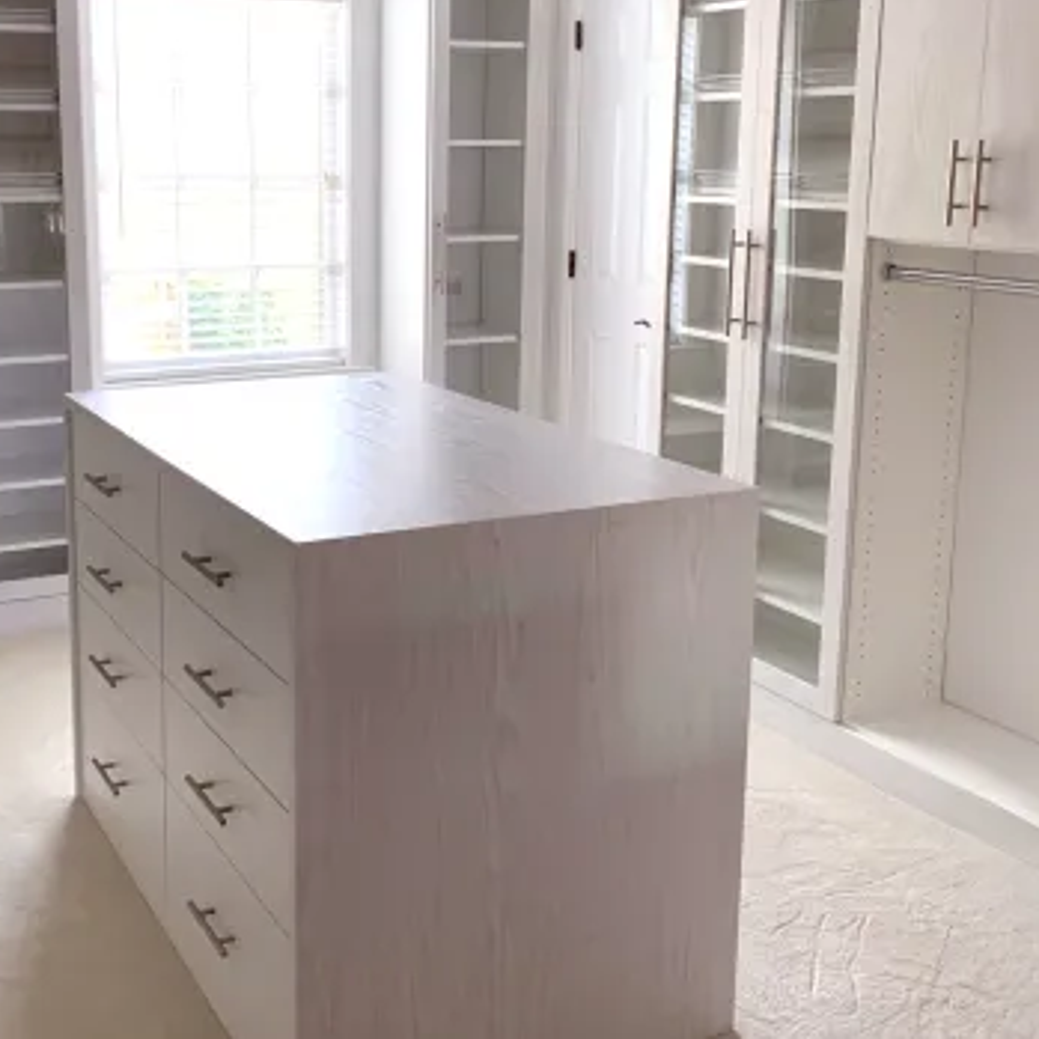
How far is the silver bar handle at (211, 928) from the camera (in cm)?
231.2
